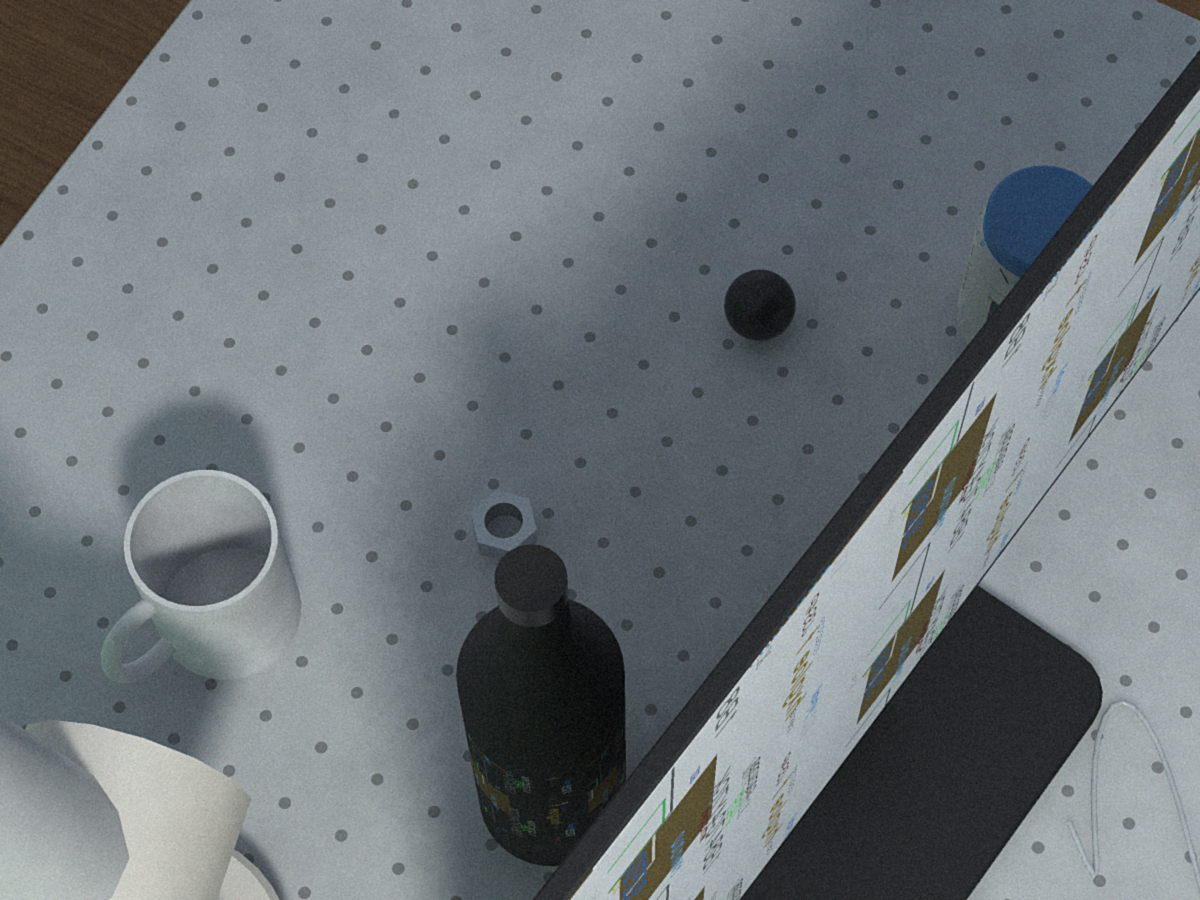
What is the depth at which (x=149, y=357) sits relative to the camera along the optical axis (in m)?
1.43

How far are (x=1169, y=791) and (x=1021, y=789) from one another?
0.257 feet

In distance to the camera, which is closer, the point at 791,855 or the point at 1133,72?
the point at 791,855

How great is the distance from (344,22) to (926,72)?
1.135ft

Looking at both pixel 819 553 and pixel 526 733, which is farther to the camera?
pixel 526 733

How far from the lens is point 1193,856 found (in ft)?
4.26

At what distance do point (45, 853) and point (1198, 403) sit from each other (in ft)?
2.28

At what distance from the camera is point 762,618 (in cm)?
87.2

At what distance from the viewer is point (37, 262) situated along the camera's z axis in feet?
4.77

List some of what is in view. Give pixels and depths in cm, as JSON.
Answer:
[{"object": "bottle", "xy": [542, 710], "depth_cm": 111.6}]

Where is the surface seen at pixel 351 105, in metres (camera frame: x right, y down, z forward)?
(-0.145, -0.202, 1.496)

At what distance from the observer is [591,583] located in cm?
136.9

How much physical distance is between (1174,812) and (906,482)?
465mm

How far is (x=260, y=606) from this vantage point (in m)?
1.28

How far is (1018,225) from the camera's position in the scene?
4.343 feet

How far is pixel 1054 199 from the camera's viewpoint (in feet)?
4.36

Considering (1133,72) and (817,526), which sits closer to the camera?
(817,526)

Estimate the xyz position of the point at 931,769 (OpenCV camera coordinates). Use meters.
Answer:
(0.170, 0.164, 1.313)
